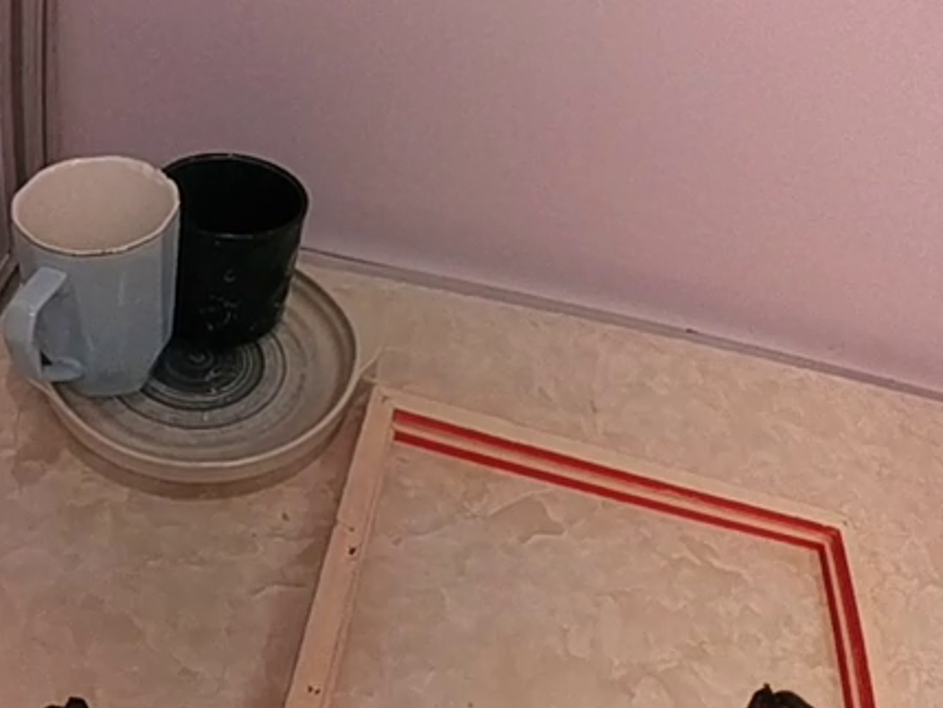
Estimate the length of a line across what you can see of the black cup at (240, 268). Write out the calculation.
True size ~ 11.3 cm
Edges: (233, 154), (246, 342)
Apparent size = sqrt((246 - 233)**2 + (342 - 154)**2) = 188 px
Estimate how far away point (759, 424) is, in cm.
53.8
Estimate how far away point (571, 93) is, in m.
0.488
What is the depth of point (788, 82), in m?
0.471
